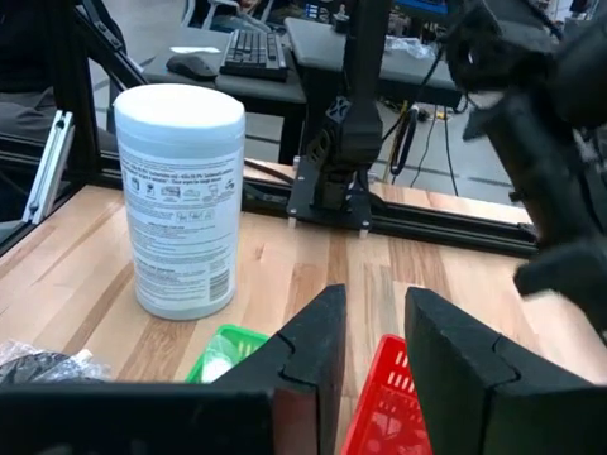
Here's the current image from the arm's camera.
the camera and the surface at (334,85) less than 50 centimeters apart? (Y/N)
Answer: N
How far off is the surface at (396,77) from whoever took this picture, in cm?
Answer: 97.6 centimeters
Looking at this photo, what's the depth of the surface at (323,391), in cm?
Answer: 6.4 centimeters
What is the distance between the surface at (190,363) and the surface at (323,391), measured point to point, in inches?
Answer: 14.3 inches
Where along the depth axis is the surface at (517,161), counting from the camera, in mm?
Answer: 290 millimeters
